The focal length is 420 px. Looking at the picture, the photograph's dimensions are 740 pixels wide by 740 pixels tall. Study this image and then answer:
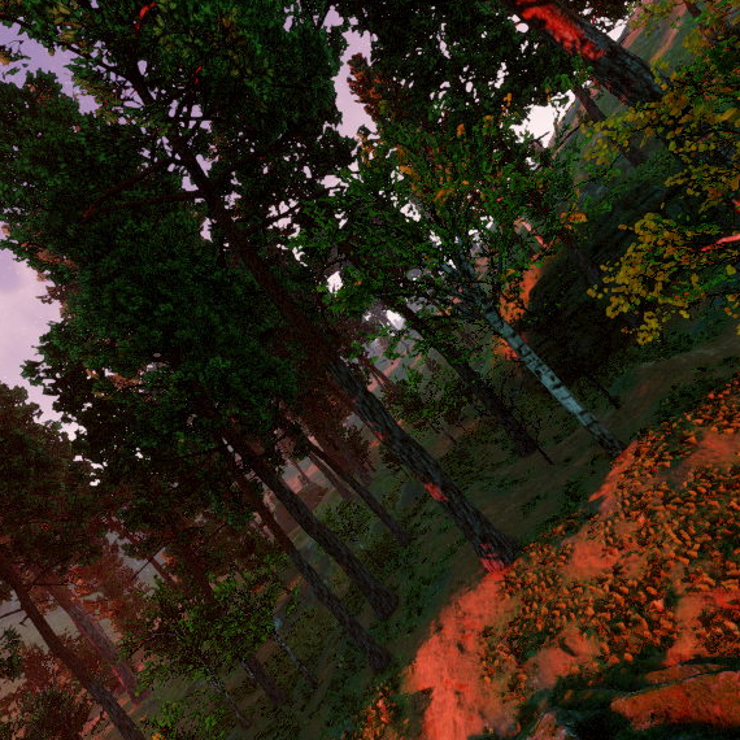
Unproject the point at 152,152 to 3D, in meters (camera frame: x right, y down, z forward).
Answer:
(-11.18, -11.14, 21.25)

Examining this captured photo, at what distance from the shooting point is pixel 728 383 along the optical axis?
1657 centimetres

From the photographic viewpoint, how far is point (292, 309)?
17.8 meters

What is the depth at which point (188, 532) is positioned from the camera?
28093 millimetres

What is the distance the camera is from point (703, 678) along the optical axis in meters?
6.85

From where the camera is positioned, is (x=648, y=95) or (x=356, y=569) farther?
(x=356, y=569)

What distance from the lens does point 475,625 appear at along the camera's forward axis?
49.5 feet

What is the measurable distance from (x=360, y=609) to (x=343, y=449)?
784 inches

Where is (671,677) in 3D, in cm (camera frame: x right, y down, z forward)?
(633, 646, 877)

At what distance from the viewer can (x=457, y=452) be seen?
3184 cm

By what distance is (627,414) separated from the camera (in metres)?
19.5

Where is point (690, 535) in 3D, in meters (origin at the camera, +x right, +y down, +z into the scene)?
(8.97, 4.66, 11.82)

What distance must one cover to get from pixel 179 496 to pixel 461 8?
3372cm

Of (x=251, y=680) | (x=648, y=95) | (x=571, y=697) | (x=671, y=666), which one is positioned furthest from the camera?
(x=251, y=680)

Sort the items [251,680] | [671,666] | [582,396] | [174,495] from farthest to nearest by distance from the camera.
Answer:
[251,680] → [582,396] → [174,495] → [671,666]

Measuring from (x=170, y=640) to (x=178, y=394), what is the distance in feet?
80.1

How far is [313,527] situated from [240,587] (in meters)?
40.4

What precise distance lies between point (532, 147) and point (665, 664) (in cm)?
2895

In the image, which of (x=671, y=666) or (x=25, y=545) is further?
(x=25, y=545)

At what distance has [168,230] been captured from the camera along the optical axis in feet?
63.1

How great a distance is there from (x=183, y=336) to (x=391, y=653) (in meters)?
16.0

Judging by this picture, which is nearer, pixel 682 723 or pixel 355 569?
pixel 682 723

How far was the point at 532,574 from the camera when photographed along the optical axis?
1514cm
